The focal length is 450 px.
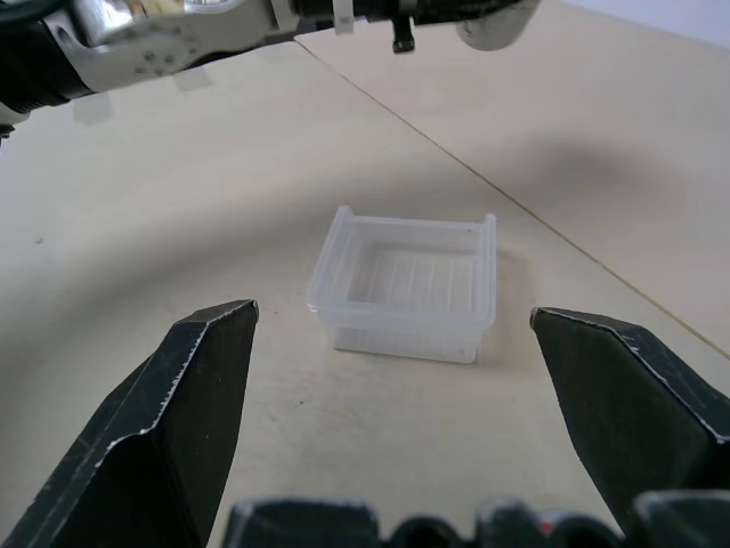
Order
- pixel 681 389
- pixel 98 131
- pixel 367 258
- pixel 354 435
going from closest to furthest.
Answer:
pixel 681 389, pixel 354 435, pixel 367 258, pixel 98 131

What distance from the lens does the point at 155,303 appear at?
0.999 feet

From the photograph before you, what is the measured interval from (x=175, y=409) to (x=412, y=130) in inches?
17.02

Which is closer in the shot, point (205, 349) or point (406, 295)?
point (205, 349)

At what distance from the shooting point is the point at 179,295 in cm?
30.8

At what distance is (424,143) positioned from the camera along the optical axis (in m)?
0.434

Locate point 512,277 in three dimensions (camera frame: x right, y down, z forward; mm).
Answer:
(101, 3, 297)

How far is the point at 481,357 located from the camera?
0.847 feet

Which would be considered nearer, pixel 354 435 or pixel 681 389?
pixel 681 389

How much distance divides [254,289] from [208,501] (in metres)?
0.245

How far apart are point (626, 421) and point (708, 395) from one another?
0.013 metres

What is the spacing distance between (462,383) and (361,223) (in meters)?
0.135

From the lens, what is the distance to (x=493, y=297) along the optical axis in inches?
10.13

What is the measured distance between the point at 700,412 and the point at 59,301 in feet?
1.171

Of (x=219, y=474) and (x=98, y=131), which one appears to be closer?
(x=219, y=474)

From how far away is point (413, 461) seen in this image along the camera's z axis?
217 millimetres

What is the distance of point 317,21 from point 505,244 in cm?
19.0

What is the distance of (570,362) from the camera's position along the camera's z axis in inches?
3.45

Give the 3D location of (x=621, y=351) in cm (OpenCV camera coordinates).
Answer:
(4.2, 1.2, 7.2)

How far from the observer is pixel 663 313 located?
268mm

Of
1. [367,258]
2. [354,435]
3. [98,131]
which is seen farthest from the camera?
[98,131]

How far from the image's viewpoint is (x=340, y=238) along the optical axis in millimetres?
299

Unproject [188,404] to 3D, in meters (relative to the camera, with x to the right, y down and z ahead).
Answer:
(-0.025, 0.019, 0.065)
